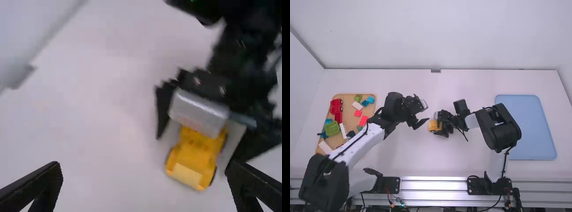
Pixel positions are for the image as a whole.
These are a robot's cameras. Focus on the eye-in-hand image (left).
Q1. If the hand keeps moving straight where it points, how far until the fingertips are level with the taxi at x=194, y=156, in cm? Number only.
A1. 9.4

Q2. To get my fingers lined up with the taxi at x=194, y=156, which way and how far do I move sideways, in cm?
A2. 6.1 right

